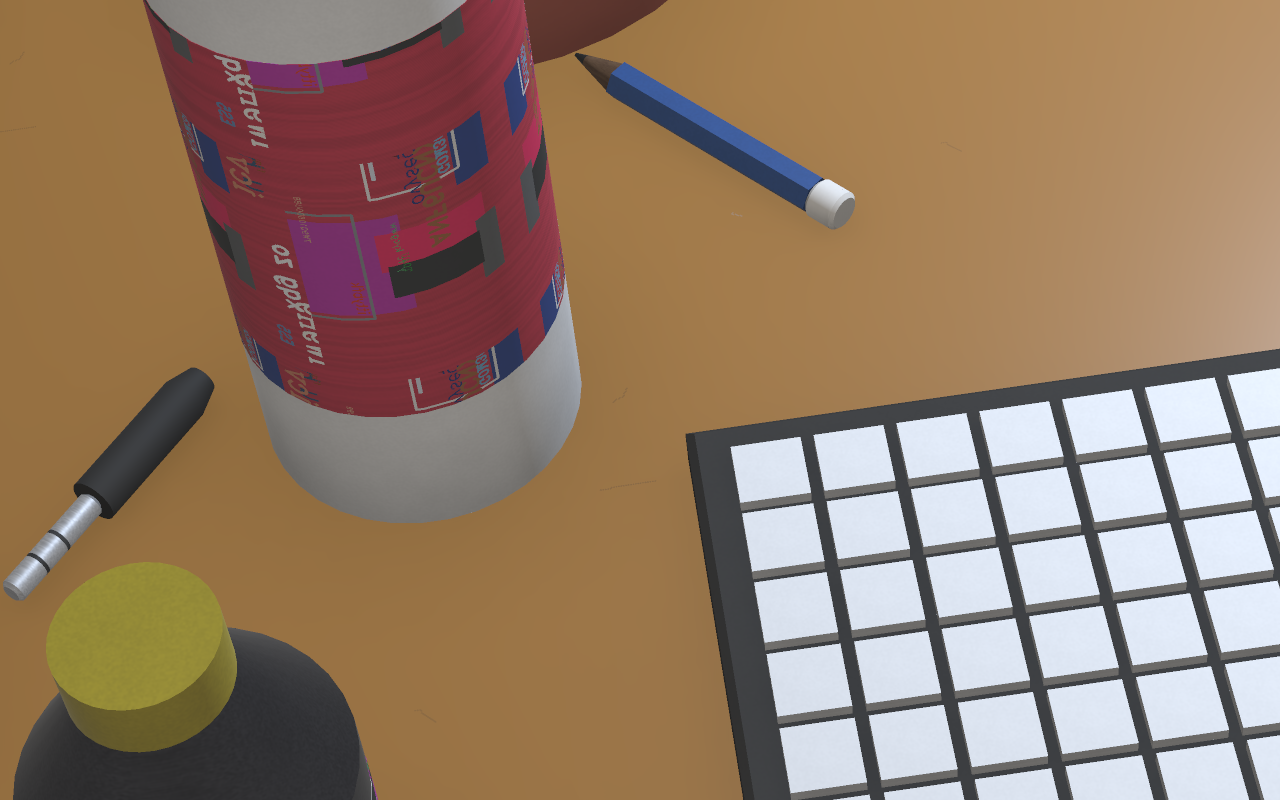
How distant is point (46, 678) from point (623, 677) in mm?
131

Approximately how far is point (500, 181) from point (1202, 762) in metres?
0.189

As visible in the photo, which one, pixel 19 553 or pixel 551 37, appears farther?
pixel 551 37

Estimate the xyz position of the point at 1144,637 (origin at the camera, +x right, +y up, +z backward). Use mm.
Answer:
(107, -51, -637)

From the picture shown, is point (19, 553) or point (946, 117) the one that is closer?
point (19, 553)

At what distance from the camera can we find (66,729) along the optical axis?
517mm

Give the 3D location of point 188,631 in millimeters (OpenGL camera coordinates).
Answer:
(-76, -39, -502)

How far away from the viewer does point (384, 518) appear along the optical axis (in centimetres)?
69.2

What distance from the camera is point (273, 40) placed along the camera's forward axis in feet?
1.873

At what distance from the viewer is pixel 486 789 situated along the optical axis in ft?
2.120

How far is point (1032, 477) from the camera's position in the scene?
0.665m

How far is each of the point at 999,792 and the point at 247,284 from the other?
19.2cm

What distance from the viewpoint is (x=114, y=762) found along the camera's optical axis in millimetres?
508

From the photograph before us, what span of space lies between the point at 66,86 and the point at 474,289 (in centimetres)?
20.1

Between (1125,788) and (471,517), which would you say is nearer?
(1125,788)

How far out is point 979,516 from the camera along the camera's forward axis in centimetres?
66.0

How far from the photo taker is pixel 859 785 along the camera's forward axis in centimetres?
62.1
